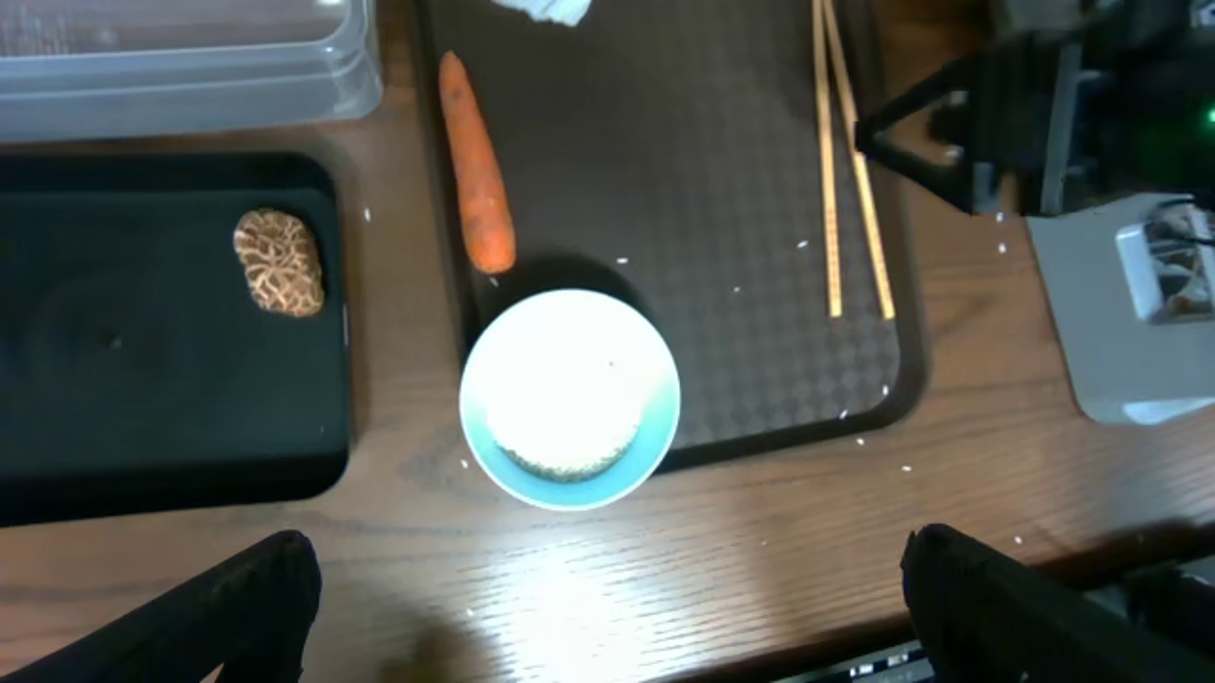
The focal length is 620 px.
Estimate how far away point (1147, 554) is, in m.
0.446
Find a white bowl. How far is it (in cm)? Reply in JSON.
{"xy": [572, 401], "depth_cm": 37.3}
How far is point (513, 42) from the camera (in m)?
0.385
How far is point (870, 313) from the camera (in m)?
0.415
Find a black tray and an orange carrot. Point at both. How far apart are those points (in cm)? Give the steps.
Black tray: pixel (114, 401), depth: about 34.4 cm
Orange carrot: pixel (477, 190), depth: about 35.4 cm
Offset in the image plane: about 23.6 cm
Depth offset = 35.4 - 34.4 = 1.0 cm
Distance = sqrt(offset in the image plane^2 + depth offset^2) = sqrt(23.6^2 + 1.0^2) = 23.6 cm
